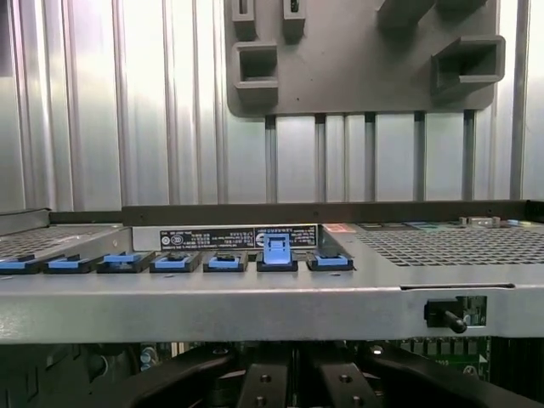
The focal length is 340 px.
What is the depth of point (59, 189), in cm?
27.0
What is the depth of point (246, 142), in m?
0.27
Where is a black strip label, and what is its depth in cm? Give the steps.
Location: (237, 237)
Opposite edges: (160, 241), (317, 235)
Size in the image = √((317 - 160)² + (241 - 235)²) = 157 px
Actual size ≈ 12.1 cm
Depth = focal length · actual size / size in the image = 340 · 12.1 / 157 = 26.2 cm
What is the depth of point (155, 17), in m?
0.26
